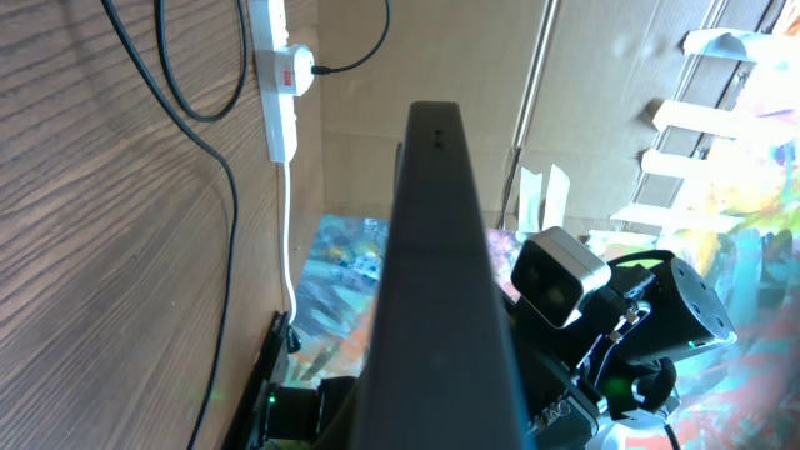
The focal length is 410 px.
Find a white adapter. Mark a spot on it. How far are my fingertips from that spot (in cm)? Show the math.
Where the fingertips would meet: at (396, 369), depth ≈ 9.5 cm
White adapter: at (284, 61), depth ≈ 45.9 cm
Ahead = object depth - fingertip depth = 45.9 - 9.5 = 36.4 cm
Right of the fingertips ≈ -13.2 cm
Down from the fingertips ≈ -22.0 cm
Distance = sqrt(ahead^2 + right^2 + down^2) = sqrt(36.4^2 + (-13.2)^2 + (-22.0)^2) = 44.5 cm
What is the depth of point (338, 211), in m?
1.014
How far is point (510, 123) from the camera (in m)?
0.876
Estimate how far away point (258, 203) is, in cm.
51.4
